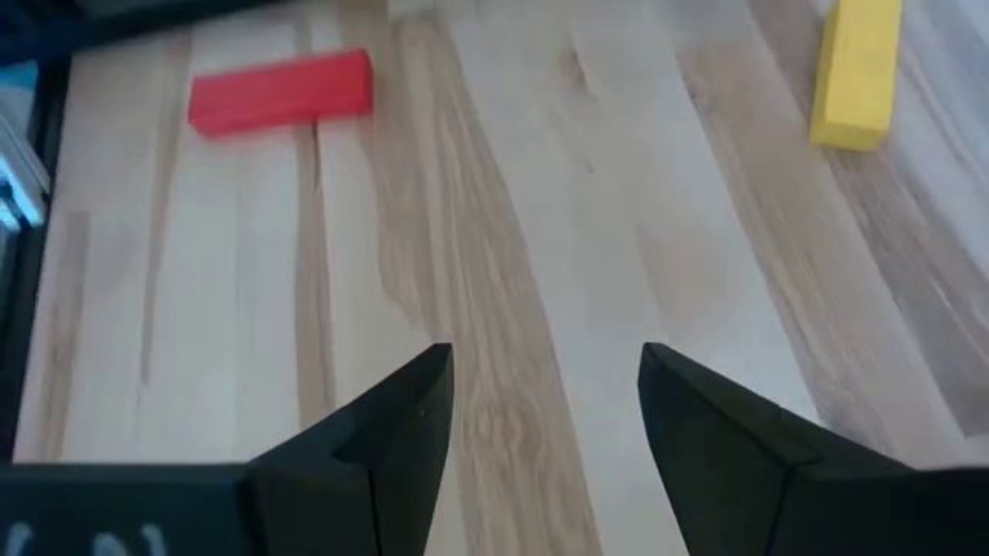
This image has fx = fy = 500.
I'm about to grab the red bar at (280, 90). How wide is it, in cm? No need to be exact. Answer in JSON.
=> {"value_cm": 3}
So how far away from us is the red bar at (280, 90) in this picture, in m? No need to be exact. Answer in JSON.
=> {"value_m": 0.25}
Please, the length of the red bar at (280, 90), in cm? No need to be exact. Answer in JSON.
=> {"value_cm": 9}
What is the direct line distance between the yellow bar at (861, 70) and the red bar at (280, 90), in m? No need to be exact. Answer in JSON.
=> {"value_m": 0.26}
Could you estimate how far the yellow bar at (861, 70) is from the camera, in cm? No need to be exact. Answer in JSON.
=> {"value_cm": 21}
